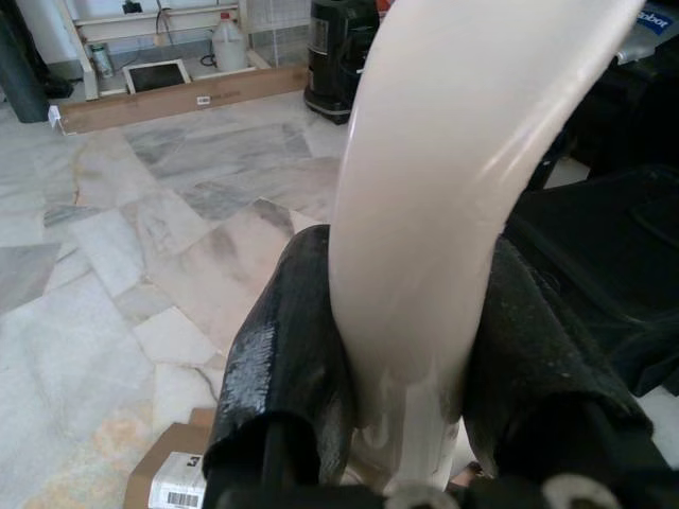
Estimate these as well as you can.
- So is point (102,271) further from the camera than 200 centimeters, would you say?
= no
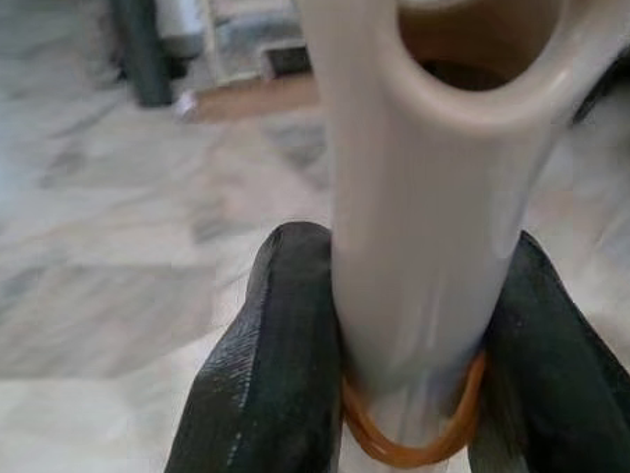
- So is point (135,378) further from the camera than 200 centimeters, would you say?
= no
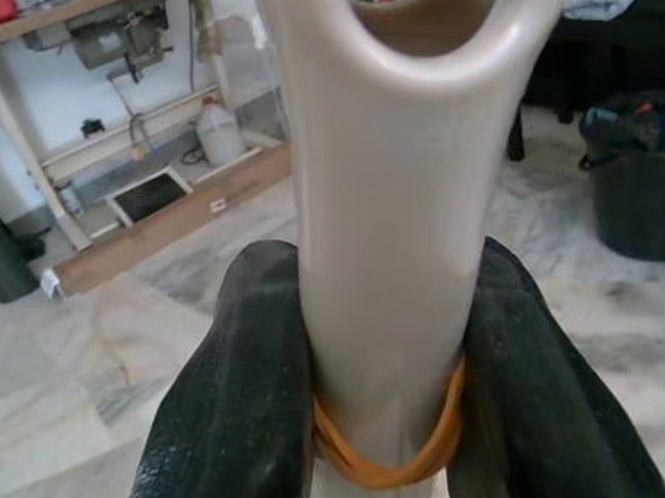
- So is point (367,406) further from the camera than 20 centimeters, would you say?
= no
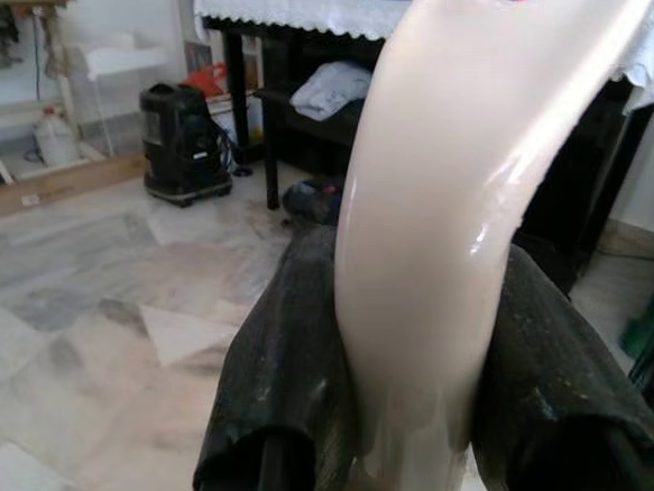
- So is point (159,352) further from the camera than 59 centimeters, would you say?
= yes
